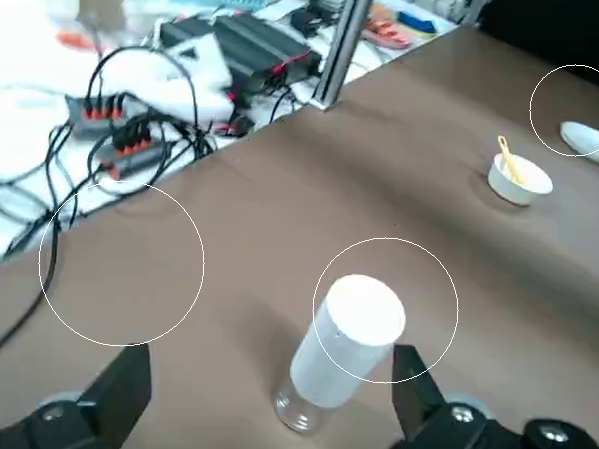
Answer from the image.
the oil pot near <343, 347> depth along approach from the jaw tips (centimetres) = 13.6
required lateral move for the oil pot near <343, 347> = right
